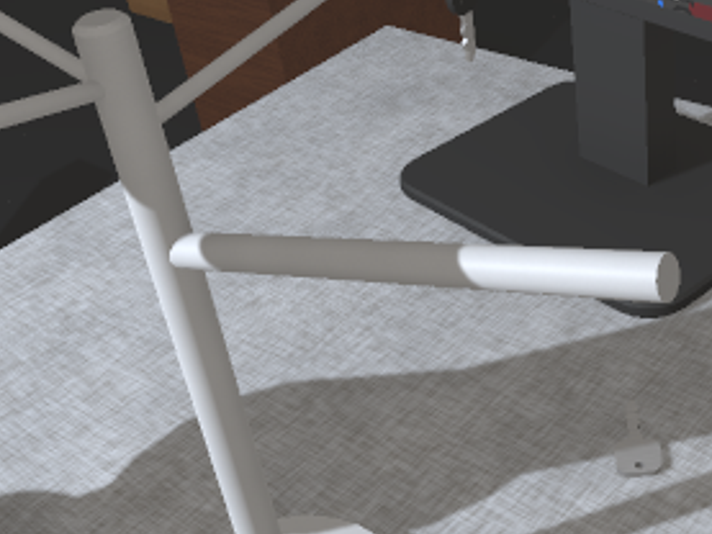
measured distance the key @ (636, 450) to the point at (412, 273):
26 cm
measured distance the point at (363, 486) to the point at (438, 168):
25 cm
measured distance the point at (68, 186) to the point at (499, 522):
190 cm
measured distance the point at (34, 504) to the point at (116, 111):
28 cm
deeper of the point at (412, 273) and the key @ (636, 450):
The key @ (636, 450)
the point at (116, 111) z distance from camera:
33 cm
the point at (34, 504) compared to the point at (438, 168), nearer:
The point at (34, 504)
